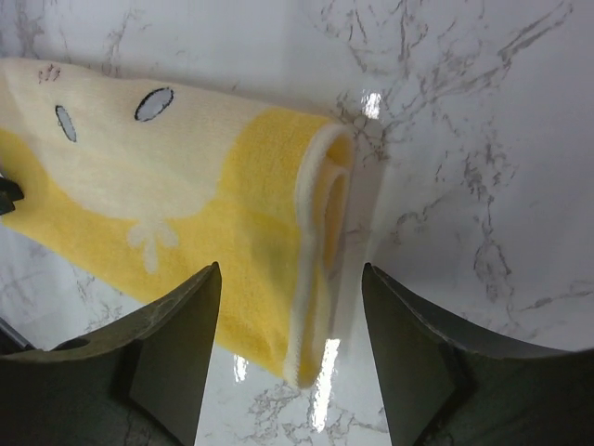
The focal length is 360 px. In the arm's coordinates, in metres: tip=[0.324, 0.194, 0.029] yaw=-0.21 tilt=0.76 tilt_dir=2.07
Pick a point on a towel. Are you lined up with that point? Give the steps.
Towel: pixel (151, 180)
Where the gripper would land if lowered vertically: (290, 274)
Gap right in the image: about -0.081 m
Gap up in the image: about 0.031 m
Image right, in the arm's axes = (cos(yaw), sin(yaw)) = (cos(-0.21), sin(-0.21)) = (0.978, -0.208)
Image up, in the arm's axes = (-sin(yaw), cos(yaw)) = (0.208, 0.978)
Move = gap right * image right + gap up * image up = -0.081 * (0.978, -0.208) + 0.031 * (0.208, 0.978) = (-0.073, 0.047) m
Goal = tip + move = (0.324, 0.194) + (-0.073, 0.047) = (0.251, 0.241) m
Distance to move = sqrt((-0.073)^2 + 0.047^2) = 0.087 m
Lined up (within 0.02 m)? 0.087 >= 0.02, so no
